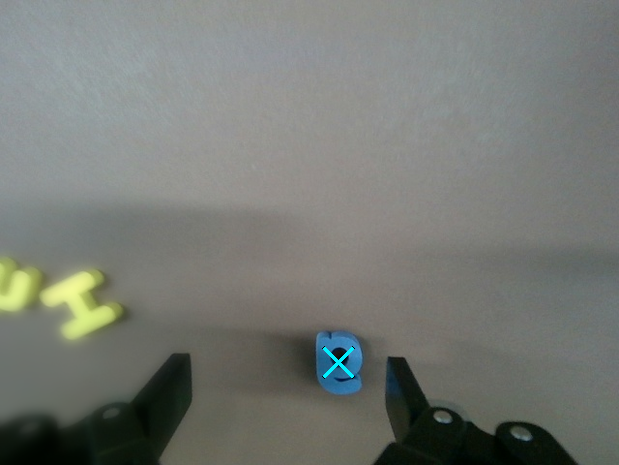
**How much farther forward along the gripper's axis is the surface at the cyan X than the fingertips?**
3.1 centimetres.

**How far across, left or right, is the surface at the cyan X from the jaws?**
Right: 2.4 centimetres.

